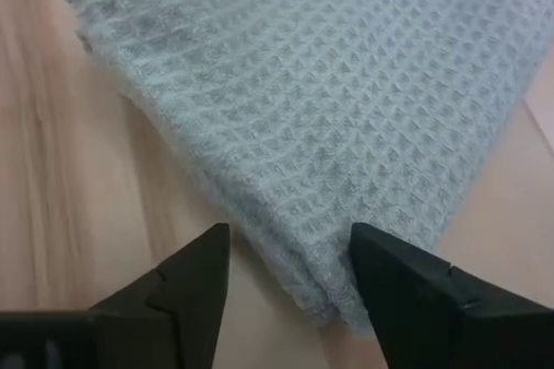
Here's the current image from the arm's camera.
Q: The gripper must shift which way to line up with the cloth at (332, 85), left or right?
A: Right.
Q: Still short of the cloth after the jaws advance 70 mm straight ahead?
A: No.
Q: Robot, how far up or down in your own frame do you need to shift to line up with the cloth?
A: 40 mm up.
